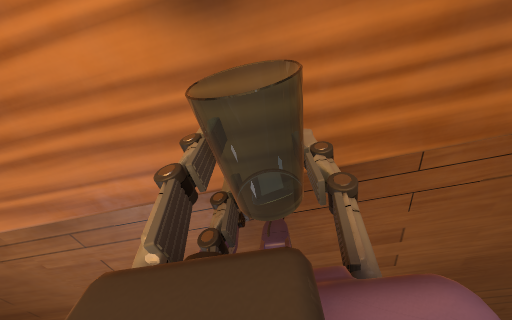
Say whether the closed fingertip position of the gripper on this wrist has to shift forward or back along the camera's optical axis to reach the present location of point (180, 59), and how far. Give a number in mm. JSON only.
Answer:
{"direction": "forward", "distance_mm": 51}

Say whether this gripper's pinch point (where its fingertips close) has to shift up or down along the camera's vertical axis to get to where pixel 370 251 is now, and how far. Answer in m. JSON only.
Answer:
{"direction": "down", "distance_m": 0.034}

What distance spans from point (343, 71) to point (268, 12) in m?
0.097

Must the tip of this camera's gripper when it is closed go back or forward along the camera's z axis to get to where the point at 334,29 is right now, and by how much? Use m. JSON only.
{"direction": "forward", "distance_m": 0.036}

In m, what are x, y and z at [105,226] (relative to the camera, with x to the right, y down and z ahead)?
(-0.807, 0.357, 1.053)

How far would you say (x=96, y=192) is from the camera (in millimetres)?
306

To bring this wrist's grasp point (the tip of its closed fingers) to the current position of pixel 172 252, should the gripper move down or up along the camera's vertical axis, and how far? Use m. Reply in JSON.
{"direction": "down", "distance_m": 0.033}

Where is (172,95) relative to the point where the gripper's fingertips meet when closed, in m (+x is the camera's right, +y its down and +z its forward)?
(-0.102, -0.075, 0.071)

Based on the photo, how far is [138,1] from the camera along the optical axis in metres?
0.179

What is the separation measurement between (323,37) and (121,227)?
1.267m

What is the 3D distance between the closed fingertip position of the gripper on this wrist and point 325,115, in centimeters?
12.7

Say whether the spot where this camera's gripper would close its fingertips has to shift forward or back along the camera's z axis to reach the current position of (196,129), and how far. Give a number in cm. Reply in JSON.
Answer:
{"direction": "forward", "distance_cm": 9.4}

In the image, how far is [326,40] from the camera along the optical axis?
0.641 feet

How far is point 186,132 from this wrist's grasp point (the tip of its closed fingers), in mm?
139

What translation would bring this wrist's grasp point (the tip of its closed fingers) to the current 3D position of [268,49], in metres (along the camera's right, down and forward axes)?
(0.007, -0.113, 0.046)

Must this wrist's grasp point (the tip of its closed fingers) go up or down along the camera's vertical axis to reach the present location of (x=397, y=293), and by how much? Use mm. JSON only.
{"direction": "down", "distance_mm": 23}

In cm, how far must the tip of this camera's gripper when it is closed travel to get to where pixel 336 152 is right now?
15.2

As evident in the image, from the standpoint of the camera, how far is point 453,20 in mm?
187

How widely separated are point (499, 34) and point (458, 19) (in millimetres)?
48

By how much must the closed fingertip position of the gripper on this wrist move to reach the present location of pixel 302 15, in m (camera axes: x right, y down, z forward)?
(0.038, -0.137, 0.030)
